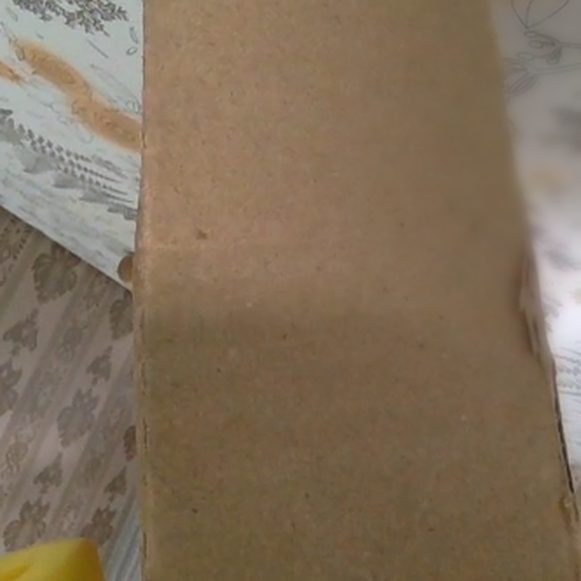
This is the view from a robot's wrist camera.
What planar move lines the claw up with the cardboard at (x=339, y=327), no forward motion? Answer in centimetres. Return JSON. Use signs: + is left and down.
{"left_cm": 0.2, "down_cm": -3.6}
